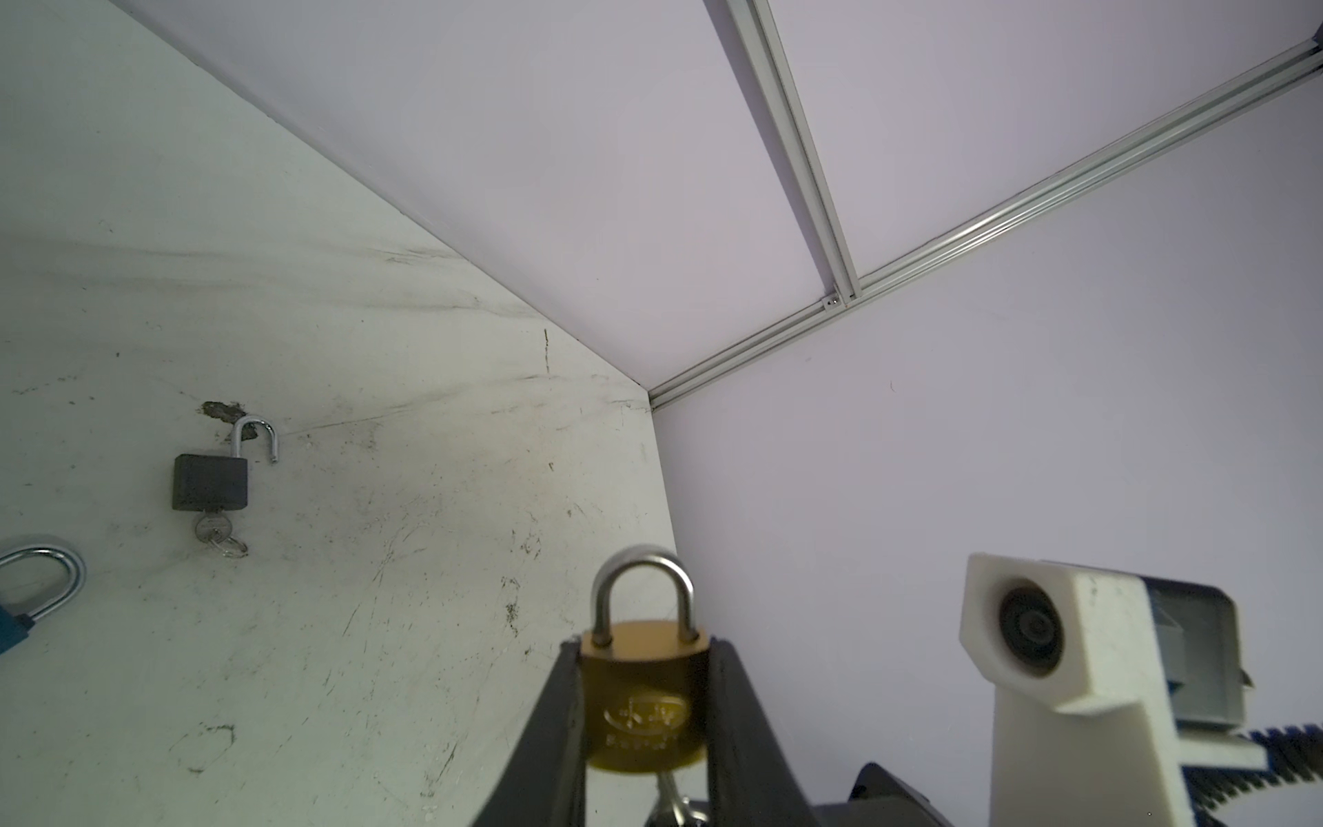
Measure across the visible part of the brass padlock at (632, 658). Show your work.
Real size ≈ 2.3 cm
Edges: (580, 657), (707, 661)
Size in the image = √((707 − 580)² + (661 − 657)²) = 127 px
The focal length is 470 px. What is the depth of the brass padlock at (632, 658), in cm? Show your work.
Depth = focal length × real size / size in the image = 470 × 2.3 / 127 = 8.5 cm
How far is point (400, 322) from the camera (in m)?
0.443
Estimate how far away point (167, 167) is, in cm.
32.0
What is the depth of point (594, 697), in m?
0.082
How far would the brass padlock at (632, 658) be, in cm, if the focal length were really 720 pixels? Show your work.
Depth = focal length × real size / size in the image = 720 × 2.3 / 127 = 13.0 cm
